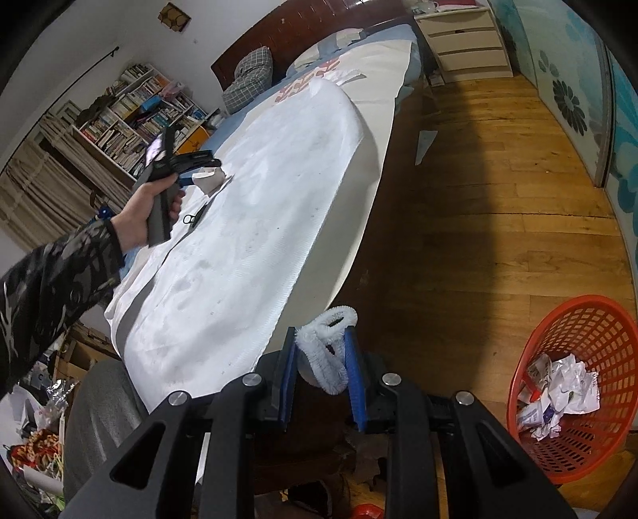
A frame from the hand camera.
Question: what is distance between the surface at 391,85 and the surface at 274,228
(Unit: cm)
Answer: Straight-line distance, the surface at 391,85 to the surface at 274,228: 35.6 centimetres.

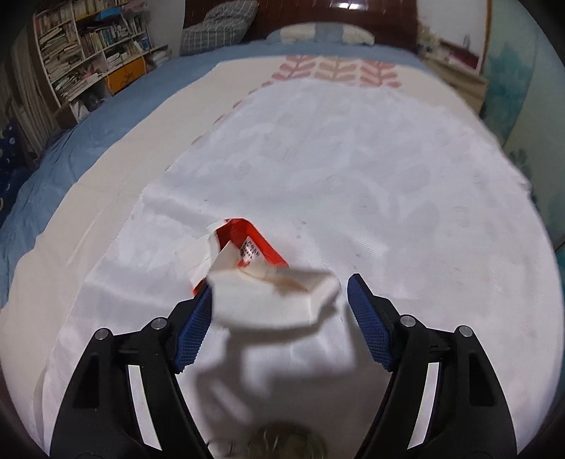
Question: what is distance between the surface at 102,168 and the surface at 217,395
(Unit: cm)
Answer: Straight-line distance, the surface at 102,168 to the surface at 217,395: 45.3 centimetres.

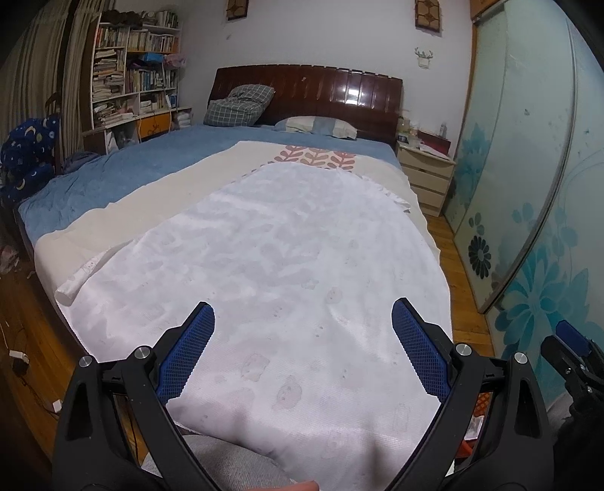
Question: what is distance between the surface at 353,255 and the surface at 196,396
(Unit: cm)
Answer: Straight-line distance, the surface at 353,255 to the surface at 196,396: 32.2 centimetres.

